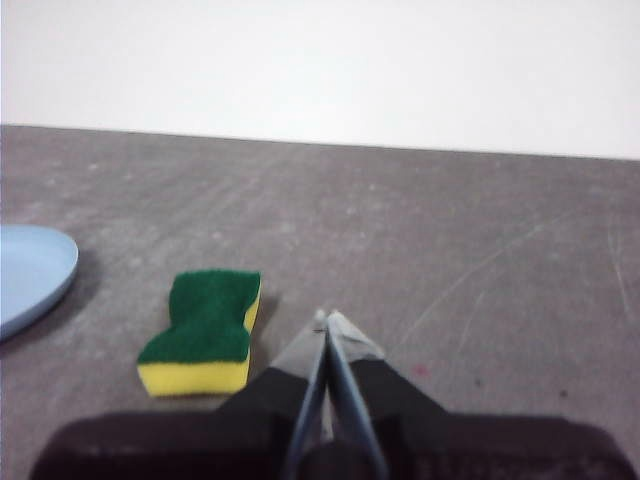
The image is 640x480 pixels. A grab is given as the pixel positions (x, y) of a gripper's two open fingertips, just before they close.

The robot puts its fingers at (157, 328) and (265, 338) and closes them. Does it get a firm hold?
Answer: Yes

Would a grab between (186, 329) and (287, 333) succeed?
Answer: No

